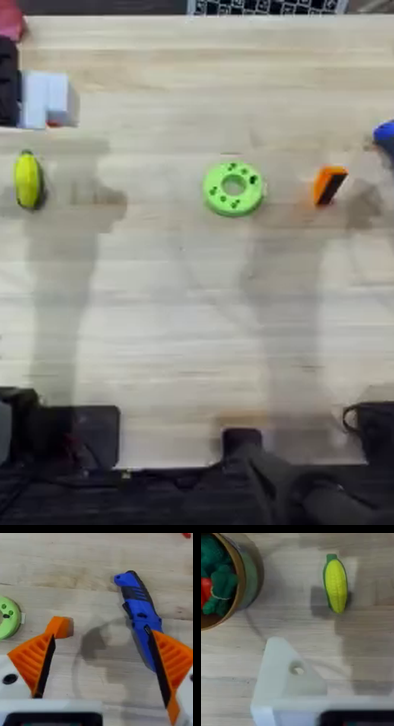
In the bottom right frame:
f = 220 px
[INFO] width of the yellow vegetable at (335, 583) in scene: 37 millimetres
[INFO] viewer distance to the bucket at (249, 572): 316 millimetres
[INFO] line length the bucket at (249, 572) to the yellow vegetable at (335, 583): 129 millimetres
